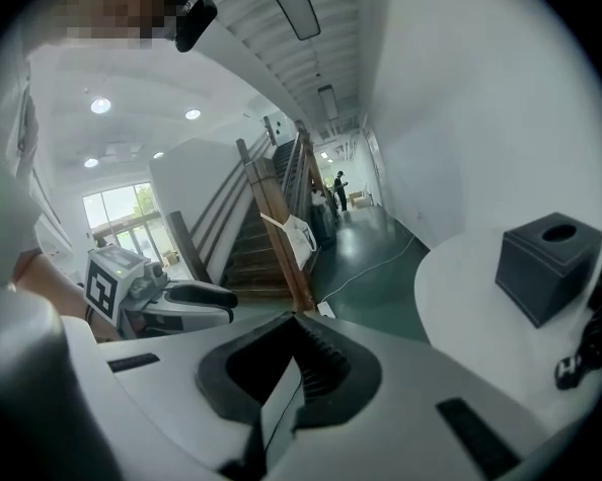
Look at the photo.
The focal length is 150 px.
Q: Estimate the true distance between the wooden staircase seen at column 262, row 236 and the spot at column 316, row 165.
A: Around 177.2 cm.
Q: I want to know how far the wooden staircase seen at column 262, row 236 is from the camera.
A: The wooden staircase seen at column 262, row 236 sits about 215.5 cm away.
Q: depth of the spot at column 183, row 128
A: It's about 438.4 cm away.
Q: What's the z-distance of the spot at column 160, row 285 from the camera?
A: I'd say 16.4 cm.
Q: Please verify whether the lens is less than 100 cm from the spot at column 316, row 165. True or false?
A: False
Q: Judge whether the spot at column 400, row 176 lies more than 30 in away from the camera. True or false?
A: True
